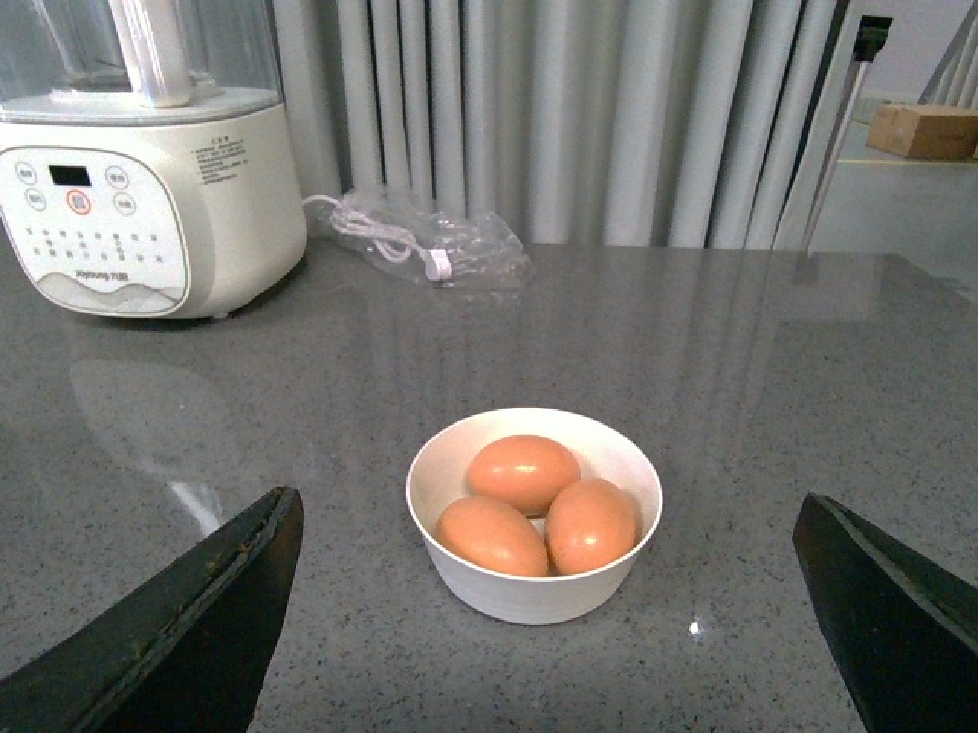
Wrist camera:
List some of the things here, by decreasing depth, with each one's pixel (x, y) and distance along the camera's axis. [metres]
white power cable: [395, 243], 0.664 m
clear plastic bag: [402, 234], 0.655 m
white kitchen appliance: [147, 165], 0.435 m
white bowl: [436, 472], 0.309 m
brown egg: [526, 472], 0.303 m
brown egg: [590, 524], 0.268 m
brown egg: [488, 532], 0.266 m

